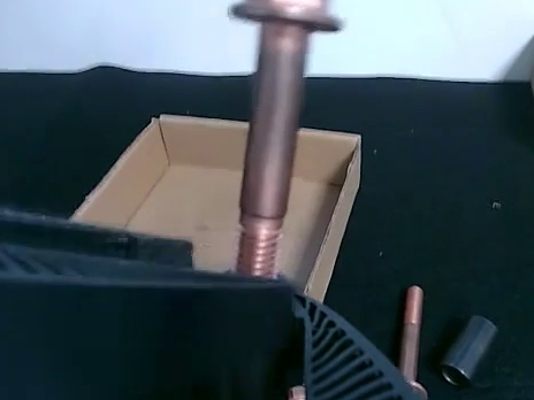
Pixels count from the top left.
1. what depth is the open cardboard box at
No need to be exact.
roughly 334 millimetres
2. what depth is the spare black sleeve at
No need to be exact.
roughly 263 millimetres
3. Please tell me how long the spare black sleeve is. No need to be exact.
roughly 39 millimetres
